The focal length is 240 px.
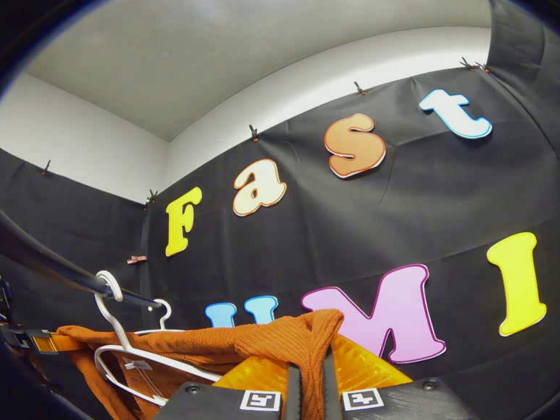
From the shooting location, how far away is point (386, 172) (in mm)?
598

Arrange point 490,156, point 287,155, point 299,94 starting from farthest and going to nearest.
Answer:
point 299,94, point 287,155, point 490,156

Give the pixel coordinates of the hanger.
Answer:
(133, 357)

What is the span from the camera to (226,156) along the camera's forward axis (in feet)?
3.33

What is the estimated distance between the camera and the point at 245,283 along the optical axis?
2.281ft

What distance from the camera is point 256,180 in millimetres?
847

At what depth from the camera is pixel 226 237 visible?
0.81 metres

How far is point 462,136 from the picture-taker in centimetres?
49.5

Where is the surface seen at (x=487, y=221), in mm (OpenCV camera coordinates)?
(502, 22, 393)

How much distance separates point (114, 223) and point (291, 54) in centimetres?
186.1

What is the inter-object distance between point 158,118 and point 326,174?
6.718 ft

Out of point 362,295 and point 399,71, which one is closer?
point 362,295

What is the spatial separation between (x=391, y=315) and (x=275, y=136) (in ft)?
2.71

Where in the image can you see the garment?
(249, 343)

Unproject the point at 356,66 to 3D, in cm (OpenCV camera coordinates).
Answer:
(46.8, -110.8, 119.8)

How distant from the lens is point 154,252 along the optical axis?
1021 mm

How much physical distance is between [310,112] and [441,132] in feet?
1.70

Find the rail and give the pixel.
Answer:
(40, 259)

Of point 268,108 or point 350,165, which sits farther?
point 268,108

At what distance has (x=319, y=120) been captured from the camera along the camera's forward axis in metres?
0.82
